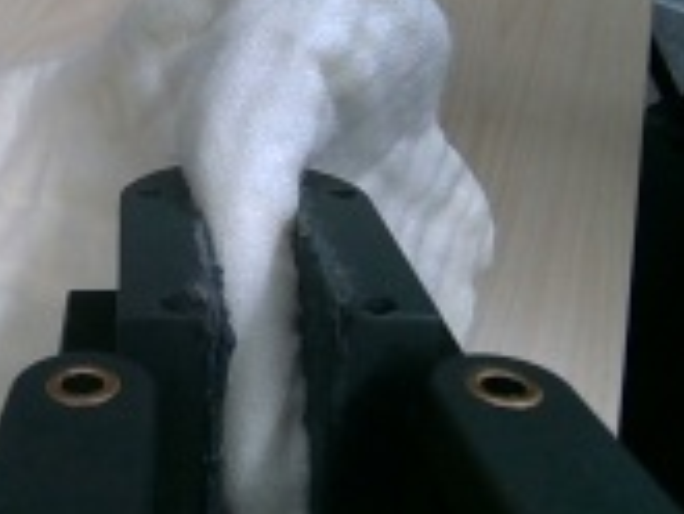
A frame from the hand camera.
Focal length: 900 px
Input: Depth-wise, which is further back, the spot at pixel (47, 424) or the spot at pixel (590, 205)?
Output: The spot at pixel (590, 205)
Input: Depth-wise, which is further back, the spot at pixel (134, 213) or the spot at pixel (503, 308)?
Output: The spot at pixel (503, 308)
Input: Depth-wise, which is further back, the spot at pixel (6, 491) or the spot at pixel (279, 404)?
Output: The spot at pixel (279, 404)
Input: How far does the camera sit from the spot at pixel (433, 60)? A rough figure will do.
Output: 13 centimetres
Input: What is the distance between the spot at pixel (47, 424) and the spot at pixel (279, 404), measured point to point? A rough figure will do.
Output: 3 centimetres
